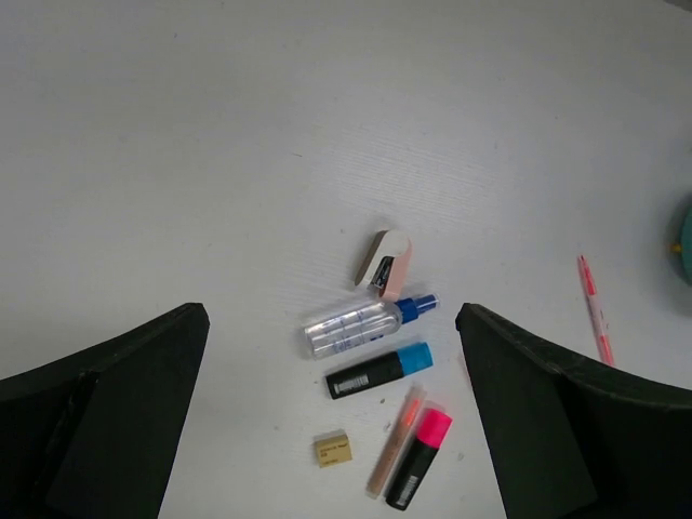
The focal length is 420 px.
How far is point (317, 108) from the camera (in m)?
0.395
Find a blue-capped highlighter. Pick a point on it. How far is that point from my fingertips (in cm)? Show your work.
Where the fingertips would meet: pixel (332, 311), depth ≈ 14.9 cm
Blue-capped highlighter: pixel (378, 370), depth ≈ 40.5 cm
Ahead = object depth - fingertip depth = 40.5 - 14.9 = 25.6 cm
Right of the fingertips ≈ 3.4 cm
Down from the fingertips ≈ 8.4 cm
Total distance = √(ahead² + right² + down²) = √(25.6² + 3.4² + 8.4²) = 27.2 cm
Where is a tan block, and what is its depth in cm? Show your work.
Position in the image: (333, 450)
Edge pixels: (315, 453), (350, 444)
Span in pixels = √((350 - 315)² + (453 - 444)²) = 36 px
True span ≈ 3.4 cm
Distance = focal length × true span / span in pixels = 420 × 3.4 / 36 = 39.7 cm
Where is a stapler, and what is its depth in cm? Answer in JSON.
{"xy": [385, 261], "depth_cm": 39.5}
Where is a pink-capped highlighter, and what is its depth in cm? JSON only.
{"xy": [416, 457], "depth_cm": 41.8}
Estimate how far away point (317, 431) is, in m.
0.410
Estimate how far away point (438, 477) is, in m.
0.439
